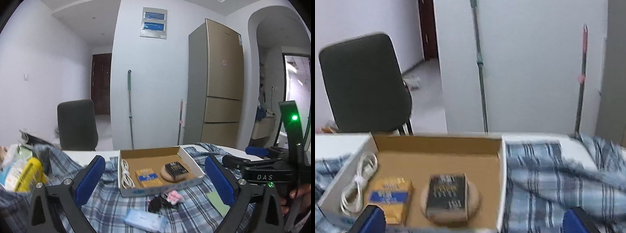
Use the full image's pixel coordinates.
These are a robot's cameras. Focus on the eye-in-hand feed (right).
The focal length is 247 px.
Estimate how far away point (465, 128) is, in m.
1.614
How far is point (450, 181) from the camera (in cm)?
31.6
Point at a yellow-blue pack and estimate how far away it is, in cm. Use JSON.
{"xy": [391, 198], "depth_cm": 32.2}
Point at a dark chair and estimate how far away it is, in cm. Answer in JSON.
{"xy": [365, 82], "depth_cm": 104.0}
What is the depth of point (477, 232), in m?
0.249
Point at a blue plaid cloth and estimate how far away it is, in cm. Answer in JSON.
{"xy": [545, 194], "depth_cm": 32.6}
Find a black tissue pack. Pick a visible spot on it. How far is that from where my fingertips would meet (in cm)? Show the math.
Where the fingertips would meet: at (473, 209), depth ≈ 12.9 cm
Black tissue pack: at (448, 196), depth ≈ 29.4 cm
Forward = object depth - fingertip depth = 29.4 - 12.9 = 16.5 cm
Right of the fingertips ≈ -3.0 cm
Down from the fingertips ≈ 3.1 cm
Total distance = √(forward² + right² + down²) = √(16.5² + (-3.0)² + 3.1²) = 17.1 cm
